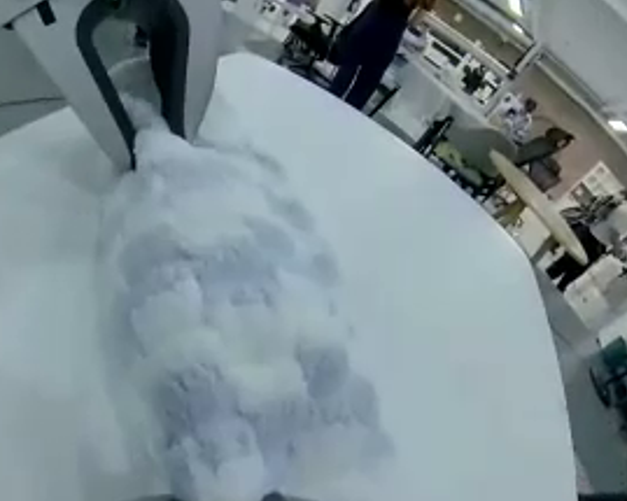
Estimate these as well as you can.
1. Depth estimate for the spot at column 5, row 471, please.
3.3 in
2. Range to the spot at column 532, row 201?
57.3 in
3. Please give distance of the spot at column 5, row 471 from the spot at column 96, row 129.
6.7 in
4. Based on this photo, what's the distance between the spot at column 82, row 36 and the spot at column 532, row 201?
65.8 in
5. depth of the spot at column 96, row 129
6.4 in
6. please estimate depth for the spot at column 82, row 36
5.6 in
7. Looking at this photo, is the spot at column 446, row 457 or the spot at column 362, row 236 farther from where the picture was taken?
the spot at column 362, row 236
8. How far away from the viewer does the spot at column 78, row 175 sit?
7.8 in
